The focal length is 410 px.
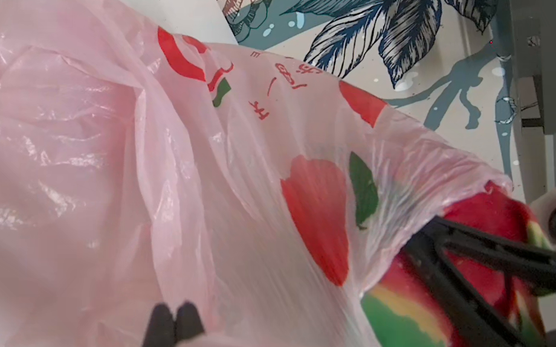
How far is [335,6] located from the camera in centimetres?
65.5

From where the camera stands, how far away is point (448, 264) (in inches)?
8.09

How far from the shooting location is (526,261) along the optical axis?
21.2 centimetres

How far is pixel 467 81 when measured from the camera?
77.5 cm

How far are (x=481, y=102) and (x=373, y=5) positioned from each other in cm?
27.3

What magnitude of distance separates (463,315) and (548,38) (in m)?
0.432

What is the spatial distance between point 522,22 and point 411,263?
1.384 ft

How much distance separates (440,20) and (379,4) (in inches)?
3.84

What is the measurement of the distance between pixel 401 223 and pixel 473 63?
0.638 metres

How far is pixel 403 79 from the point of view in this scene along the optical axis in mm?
767

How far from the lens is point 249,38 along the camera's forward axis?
68.0 centimetres

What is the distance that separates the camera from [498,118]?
836 mm

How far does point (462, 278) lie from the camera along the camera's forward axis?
0.204m

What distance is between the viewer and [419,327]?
0.647 feet

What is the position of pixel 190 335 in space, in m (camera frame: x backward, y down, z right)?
(-0.087, 0.030, -0.018)

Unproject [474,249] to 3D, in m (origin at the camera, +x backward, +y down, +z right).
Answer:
(-0.211, 0.027, 0.079)

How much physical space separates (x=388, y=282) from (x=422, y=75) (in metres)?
0.626

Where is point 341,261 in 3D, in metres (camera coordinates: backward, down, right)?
(-0.183, 0.031, 0.022)
